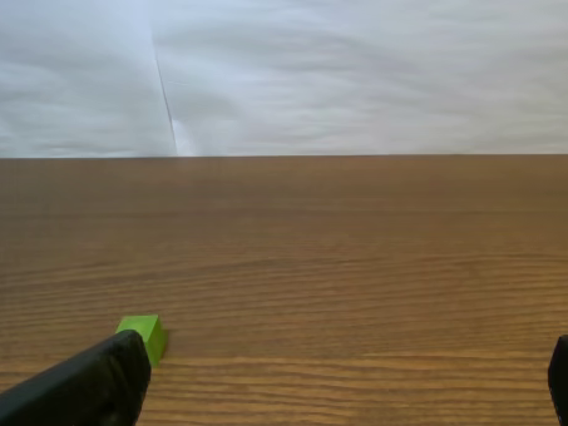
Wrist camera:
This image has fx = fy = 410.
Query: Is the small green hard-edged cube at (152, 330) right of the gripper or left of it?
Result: Left.
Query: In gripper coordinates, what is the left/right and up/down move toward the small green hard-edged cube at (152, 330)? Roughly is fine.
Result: Left: 6 inches and down: 5 inches.
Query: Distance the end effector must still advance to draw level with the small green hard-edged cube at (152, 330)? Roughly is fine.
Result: Approximately 6 inches.
